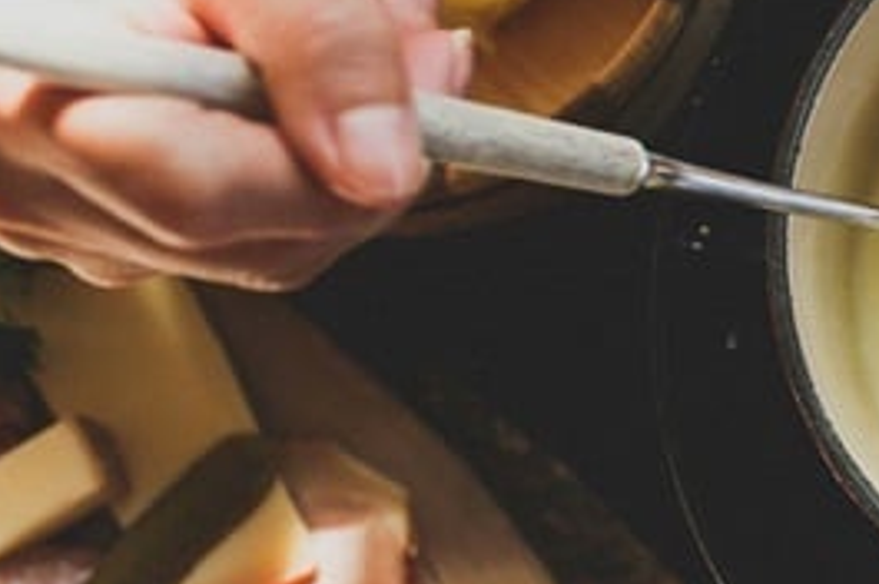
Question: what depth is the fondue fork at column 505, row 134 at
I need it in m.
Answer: 0.655 metres.

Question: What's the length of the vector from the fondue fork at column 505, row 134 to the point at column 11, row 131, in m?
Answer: 0.095 metres.

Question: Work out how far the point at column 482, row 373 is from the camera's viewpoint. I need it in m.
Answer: 0.869 metres.

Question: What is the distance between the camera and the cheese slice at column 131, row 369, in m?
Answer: 0.864 metres.

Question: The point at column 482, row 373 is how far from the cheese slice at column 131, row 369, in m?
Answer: 0.088 metres.

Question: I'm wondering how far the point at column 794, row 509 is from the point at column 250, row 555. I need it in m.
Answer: 0.154 metres.

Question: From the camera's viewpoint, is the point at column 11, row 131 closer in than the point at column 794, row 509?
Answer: Yes.

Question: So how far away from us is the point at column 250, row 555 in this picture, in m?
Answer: 0.858 metres.

